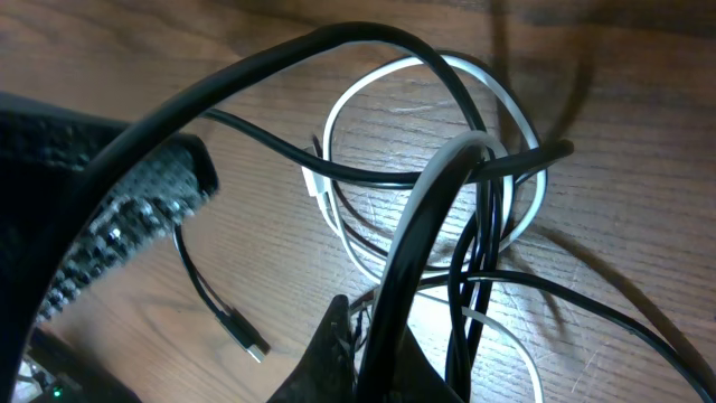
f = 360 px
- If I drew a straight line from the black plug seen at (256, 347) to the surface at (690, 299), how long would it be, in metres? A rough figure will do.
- Roughly 0.24m.
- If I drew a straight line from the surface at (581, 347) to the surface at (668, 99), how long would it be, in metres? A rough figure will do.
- Roughly 0.10m.
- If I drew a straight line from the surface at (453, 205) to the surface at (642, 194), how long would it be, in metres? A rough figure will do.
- Roughly 0.06m.
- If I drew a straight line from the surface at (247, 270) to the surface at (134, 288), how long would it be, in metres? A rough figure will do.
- Roughly 0.16m.
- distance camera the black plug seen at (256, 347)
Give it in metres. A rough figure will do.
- Roughly 0.26m.
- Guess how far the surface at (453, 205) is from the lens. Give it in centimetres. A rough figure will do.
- Roughly 15cm.
